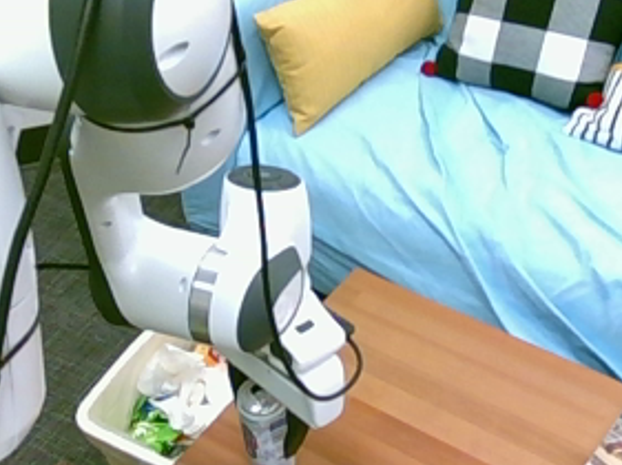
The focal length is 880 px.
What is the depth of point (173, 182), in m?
0.58
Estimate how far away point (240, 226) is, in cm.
76.8
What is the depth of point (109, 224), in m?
0.70
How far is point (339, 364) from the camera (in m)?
0.88
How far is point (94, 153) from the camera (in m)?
0.60
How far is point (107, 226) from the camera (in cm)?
69.7
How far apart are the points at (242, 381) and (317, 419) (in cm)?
14.8
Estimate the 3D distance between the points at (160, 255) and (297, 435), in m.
0.29
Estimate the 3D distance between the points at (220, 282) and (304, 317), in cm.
14.9
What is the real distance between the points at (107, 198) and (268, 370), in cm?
32.7
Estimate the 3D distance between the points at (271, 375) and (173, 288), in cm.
20.6
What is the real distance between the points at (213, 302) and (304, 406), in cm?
20.1
